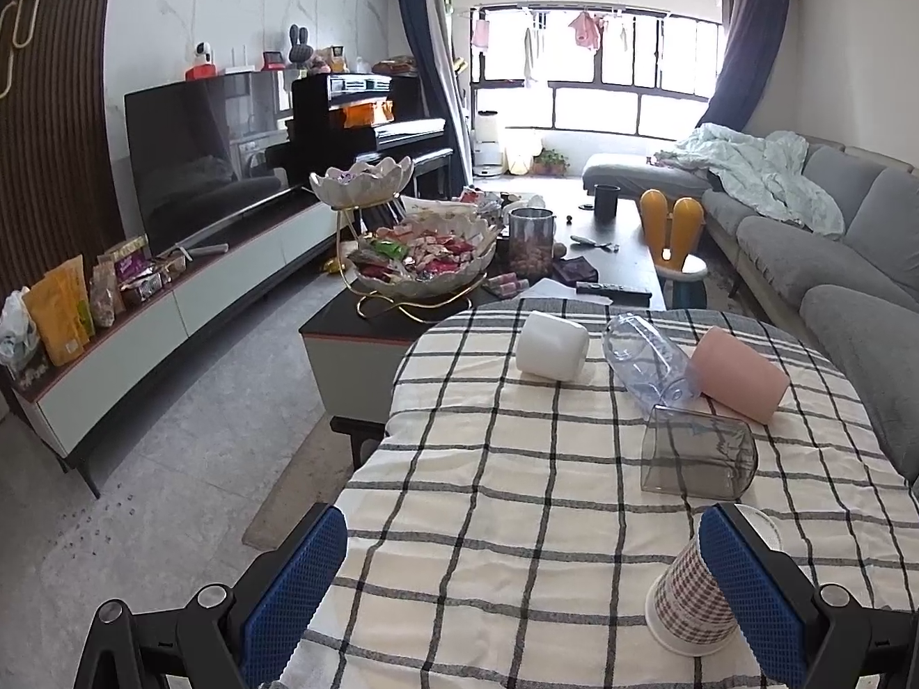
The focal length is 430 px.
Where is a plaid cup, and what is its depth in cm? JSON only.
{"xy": [692, 598], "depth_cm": 21.4}
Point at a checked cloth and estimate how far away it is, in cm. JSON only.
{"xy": [500, 484], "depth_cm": 35.7}
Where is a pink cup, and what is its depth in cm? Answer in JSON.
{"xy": [737, 376], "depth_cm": 40.6}
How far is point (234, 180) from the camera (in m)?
1.561
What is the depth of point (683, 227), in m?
1.293
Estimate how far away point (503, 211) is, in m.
1.165
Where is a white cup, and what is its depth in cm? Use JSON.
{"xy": [553, 346], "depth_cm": 44.1}
